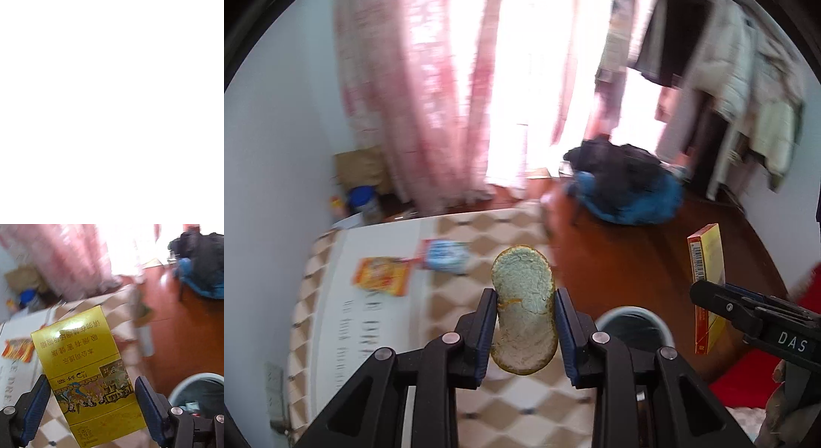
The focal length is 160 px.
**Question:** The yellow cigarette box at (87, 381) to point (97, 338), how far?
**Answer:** 0.032 metres

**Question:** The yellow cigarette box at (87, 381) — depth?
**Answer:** 0.111 metres

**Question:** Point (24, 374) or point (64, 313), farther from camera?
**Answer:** point (64, 313)

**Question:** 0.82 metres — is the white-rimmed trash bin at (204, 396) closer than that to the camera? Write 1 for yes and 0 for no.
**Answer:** 1

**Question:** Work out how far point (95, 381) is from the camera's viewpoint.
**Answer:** 0.112 metres

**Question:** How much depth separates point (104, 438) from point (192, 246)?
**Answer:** 0.622 metres

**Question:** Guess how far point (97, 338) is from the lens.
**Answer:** 0.118 metres

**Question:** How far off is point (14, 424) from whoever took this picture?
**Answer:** 0.061 metres

